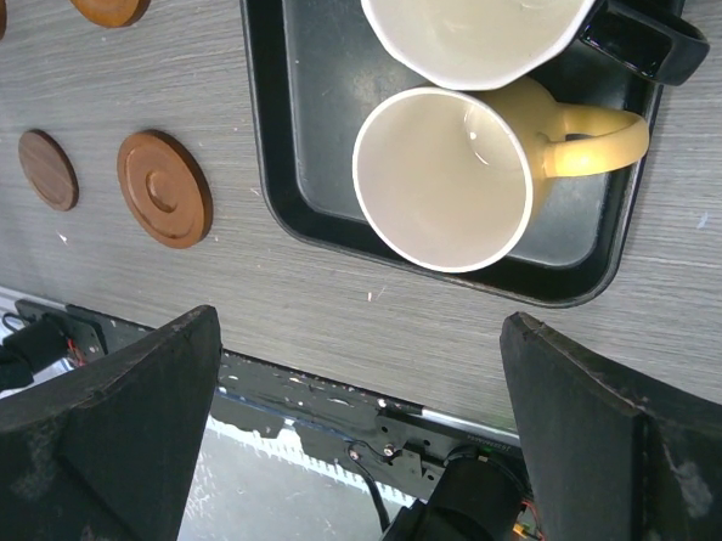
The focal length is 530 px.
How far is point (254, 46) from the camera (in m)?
0.335
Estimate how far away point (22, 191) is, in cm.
62.2
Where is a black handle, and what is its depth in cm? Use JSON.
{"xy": [632, 31], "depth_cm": 16.3}
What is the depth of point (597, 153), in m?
0.189
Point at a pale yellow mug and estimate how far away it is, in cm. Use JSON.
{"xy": [461, 157], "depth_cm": 28.8}
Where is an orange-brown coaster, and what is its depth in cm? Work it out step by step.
Pixel: (163, 185)
Edge pixels: (137, 134), (192, 245)
Size in pixels = sqrt((192 - 137)**2 + (245 - 134)**2) = 124 px
Real size ~ 10.7 cm
Depth = focal length * real size / size in pixels = 530 * 10.7 / 124 = 45.7 cm
